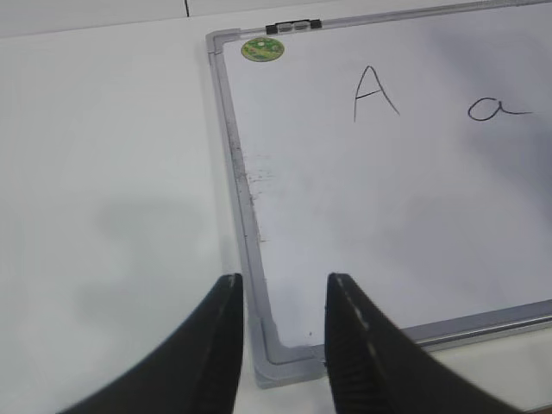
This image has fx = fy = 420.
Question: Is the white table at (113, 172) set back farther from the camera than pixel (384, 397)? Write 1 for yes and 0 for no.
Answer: 1

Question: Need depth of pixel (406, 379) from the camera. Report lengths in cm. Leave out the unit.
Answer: 7.0

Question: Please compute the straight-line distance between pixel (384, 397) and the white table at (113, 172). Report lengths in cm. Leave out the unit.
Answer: 41.6

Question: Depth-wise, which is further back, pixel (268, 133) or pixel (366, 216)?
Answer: pixel (268, 133)

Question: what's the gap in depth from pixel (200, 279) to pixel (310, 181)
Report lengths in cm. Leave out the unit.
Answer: 6.1

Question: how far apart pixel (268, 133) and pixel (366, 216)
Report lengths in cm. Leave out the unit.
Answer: 14.5

